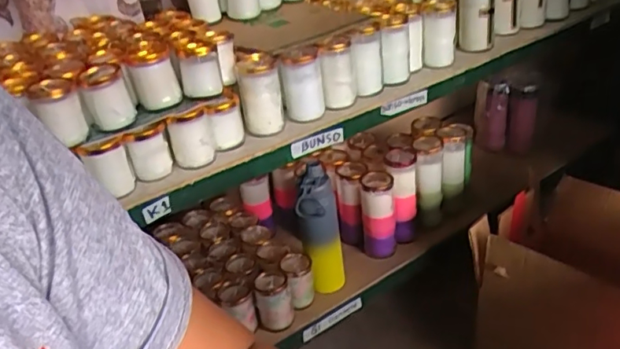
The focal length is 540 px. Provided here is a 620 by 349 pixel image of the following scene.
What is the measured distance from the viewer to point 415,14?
1.056m

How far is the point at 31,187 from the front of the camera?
0.220m

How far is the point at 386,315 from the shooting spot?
4.274 feet

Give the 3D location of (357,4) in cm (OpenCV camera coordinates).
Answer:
(10.4, -37.2, 117.5)

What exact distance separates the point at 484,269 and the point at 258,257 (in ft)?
1.479

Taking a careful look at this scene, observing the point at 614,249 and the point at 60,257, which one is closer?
the point at 60,257

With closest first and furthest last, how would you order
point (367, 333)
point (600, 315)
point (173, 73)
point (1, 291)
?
point (1, 291) < point (173, 73) < point (600, 315) < point (367, 333)

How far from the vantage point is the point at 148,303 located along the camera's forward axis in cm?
26.7

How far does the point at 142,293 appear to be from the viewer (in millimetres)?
264

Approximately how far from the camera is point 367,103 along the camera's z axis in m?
0.945

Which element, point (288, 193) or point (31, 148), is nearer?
point (31, 148)

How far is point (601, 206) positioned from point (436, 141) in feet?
1.252

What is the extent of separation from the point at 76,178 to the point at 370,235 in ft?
3.254

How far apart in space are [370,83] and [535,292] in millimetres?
485

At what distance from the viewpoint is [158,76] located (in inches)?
31.10

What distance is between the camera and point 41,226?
0.719 feet

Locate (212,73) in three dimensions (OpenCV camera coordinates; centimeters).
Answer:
(-14.7, -15.2, 81.0)

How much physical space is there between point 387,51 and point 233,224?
0.539 m

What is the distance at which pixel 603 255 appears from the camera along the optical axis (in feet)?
3.955

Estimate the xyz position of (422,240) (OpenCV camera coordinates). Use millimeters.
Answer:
(260, 154, 1248)

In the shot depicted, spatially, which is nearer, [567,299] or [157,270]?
[157,270]

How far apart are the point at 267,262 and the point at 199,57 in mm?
475

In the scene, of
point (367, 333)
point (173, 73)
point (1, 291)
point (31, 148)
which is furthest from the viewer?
point (367, 333)
